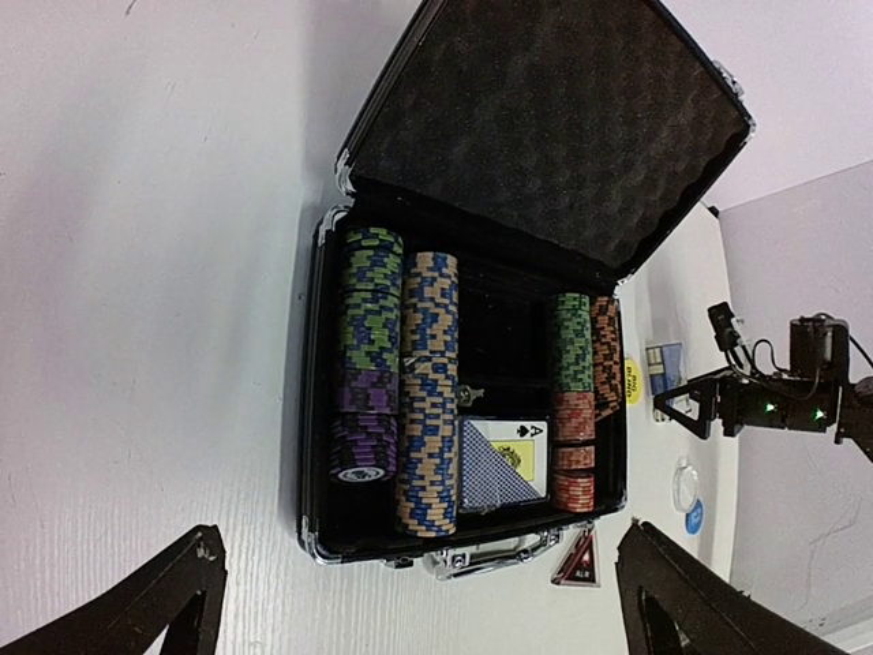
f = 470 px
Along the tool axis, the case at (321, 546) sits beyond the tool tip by 9.0 centimetres.
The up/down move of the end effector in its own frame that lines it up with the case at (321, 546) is 11.9 centimetres down.
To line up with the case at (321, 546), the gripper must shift left.
